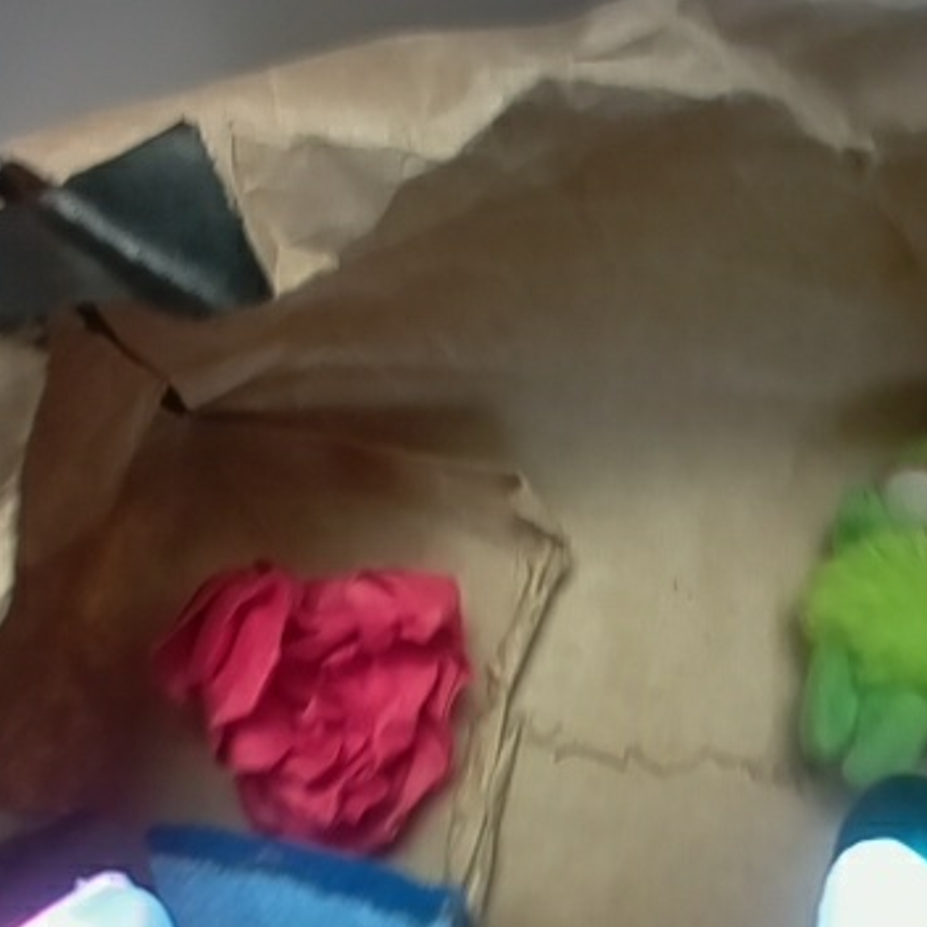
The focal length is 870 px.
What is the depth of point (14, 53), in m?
0.169
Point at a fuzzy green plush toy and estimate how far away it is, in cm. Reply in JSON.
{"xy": [923, 612], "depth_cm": 15.9}
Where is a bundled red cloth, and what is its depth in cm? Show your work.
Location: (327, 693)
Edges: (306, 841), (316, 578)
Span in the image = √((316 − 306)² + (841 − 578)²) = 263 px
Physical span ≈ 4.9 cm
Distance from the camera = focal length × physical span / span in the image = 870 × 4.9 / 263 = 16.2 cm
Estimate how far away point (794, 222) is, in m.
0.146
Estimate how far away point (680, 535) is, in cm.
19.5
